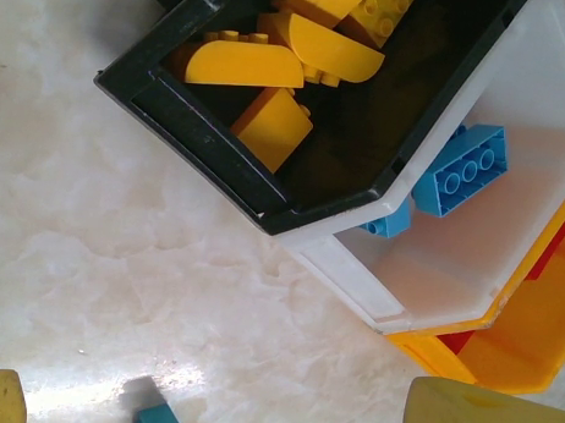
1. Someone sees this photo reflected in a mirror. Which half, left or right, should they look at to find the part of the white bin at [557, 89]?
left
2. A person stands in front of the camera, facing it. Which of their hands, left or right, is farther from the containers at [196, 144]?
left
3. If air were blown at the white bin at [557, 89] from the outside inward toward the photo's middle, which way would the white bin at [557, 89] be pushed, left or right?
left
